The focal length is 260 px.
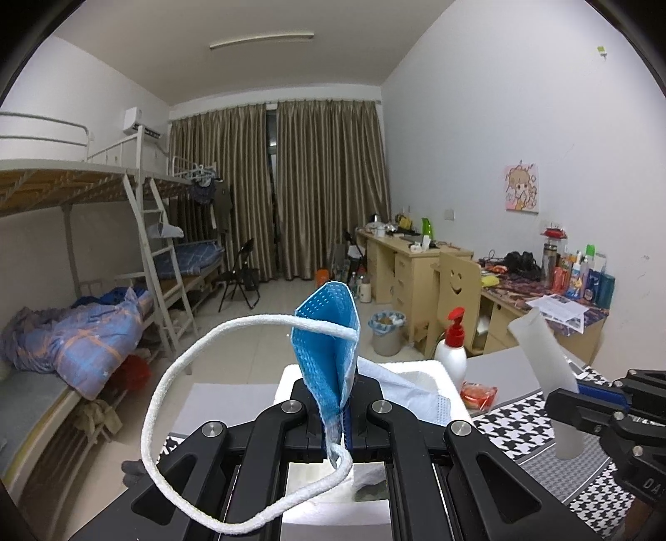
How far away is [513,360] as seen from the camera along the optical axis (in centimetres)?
47.8

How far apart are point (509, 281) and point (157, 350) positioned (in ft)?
8.009

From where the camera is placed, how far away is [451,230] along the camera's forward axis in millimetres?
2105

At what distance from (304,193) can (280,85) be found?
185.1 cm

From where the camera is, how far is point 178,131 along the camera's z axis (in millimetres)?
2842

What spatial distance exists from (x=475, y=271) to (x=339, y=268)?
252.6cm

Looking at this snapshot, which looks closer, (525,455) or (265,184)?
(525,455)

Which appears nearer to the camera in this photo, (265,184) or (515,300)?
(515,300)

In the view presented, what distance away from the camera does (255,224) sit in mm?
3491

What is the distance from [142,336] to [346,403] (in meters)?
2.424

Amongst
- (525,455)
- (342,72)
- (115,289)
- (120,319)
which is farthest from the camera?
(342,72)

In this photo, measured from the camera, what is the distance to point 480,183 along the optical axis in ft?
5.172

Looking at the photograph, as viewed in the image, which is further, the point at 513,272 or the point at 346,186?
the point at 346,186

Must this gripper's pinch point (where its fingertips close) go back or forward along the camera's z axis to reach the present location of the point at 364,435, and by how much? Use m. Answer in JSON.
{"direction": "back", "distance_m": 0.061}

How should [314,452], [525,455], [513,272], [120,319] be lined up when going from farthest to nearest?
[513,272], [120,319], [525,455], [314,452]

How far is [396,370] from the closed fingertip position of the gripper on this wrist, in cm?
14.9

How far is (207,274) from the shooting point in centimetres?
279.3

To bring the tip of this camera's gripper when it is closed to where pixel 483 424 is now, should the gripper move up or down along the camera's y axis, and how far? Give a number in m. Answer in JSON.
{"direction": "down", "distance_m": 0.188}

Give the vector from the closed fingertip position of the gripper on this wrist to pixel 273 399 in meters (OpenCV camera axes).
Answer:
(-0.111, 0.165, 0.297)

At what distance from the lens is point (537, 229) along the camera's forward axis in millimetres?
1112

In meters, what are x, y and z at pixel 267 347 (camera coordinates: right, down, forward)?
(-0.549, 0.468, 2.005)

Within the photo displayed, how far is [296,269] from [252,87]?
2.998 metres

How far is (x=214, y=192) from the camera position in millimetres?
2524

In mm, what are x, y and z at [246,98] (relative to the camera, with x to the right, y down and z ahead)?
(-1324, -2878, 2878)

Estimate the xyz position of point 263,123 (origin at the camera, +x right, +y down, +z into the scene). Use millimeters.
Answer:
(-1033, -2409, 3050)

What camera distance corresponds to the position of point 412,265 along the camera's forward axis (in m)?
1.747

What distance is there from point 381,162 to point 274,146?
5.251 ft
